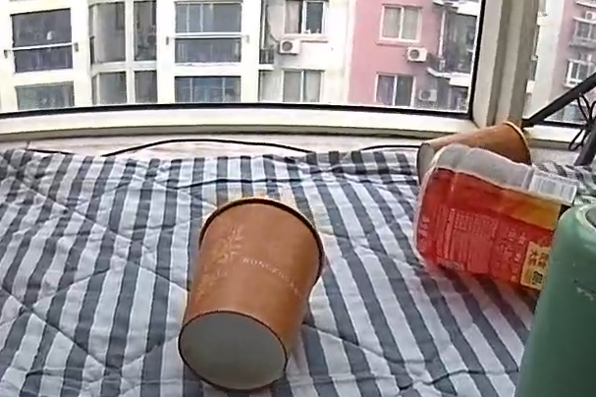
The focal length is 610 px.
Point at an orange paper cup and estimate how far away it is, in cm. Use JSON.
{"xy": [259, 251], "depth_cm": 30.0}
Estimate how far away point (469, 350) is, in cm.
34.1
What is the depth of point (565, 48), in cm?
71.4
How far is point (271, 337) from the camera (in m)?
0.275
